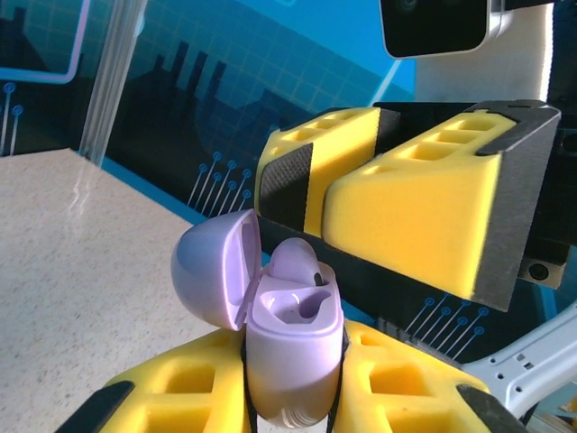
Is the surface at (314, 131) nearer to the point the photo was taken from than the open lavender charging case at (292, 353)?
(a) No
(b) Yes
(a)
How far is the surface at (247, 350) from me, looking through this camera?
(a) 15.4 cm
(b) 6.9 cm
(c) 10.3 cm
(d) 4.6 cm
(b)
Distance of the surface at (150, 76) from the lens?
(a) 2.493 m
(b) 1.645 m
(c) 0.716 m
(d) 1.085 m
(c)
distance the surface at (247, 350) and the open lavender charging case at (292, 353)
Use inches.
0.4 in
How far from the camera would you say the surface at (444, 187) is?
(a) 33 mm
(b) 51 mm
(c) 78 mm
(c)
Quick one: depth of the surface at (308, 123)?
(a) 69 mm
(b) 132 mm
(b)
